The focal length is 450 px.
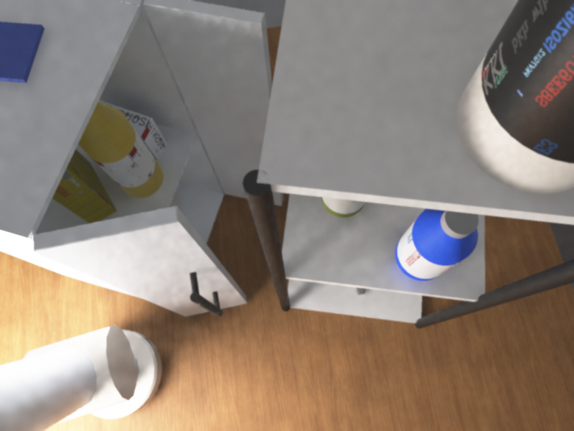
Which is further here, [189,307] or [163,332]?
[163,332]

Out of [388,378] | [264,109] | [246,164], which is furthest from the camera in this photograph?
[388,378]

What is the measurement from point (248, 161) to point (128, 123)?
9.45 inches

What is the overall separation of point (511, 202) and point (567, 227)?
67.8 cm

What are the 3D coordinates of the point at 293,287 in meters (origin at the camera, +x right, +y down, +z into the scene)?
(0.013, 0.132, 0.832)

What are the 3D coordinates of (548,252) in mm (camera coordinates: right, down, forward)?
(491, 69, 852)

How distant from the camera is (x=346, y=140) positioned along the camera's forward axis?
0.27 meters

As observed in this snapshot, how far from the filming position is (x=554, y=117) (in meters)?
0.20

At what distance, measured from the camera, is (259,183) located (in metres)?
0.26

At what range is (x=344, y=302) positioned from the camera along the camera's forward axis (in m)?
0.82

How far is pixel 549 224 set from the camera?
2.852ft

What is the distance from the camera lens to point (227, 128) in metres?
0.63

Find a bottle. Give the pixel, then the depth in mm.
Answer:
(436, 243), 432 mm

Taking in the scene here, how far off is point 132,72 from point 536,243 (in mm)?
762

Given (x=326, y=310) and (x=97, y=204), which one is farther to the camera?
(x=326, y=310)

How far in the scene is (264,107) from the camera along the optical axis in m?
0.55

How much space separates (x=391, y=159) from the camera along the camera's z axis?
0.876ft

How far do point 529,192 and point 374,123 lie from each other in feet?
0.32
